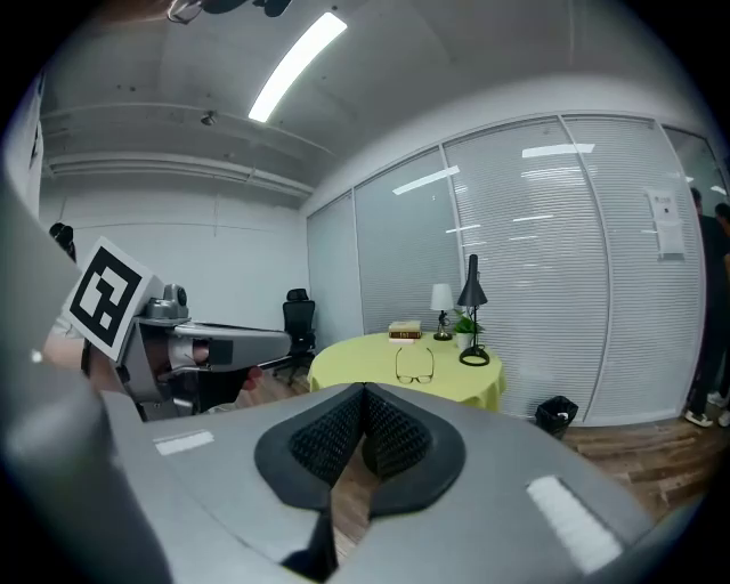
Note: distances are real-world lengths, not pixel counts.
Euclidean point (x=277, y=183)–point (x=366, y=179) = 1.38 meters
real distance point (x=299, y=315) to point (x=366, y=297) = 1.17 meters
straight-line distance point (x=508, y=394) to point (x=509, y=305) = 0.73 meters
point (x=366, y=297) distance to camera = 1.96 meters
